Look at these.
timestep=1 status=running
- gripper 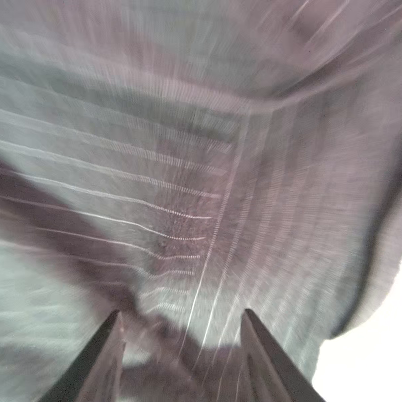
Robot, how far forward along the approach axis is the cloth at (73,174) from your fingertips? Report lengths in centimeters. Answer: About 4.5 centimetres.
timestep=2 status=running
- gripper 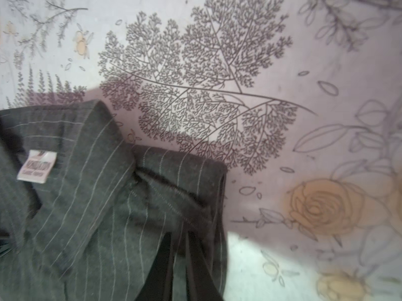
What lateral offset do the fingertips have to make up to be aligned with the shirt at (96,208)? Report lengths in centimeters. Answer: Left: 5.4 centimetres.
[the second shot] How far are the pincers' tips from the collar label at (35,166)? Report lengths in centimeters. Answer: About 12.6 centimetres.
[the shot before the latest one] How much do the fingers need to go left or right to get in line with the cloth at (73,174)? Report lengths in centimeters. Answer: Left: 5.3 centimetres.
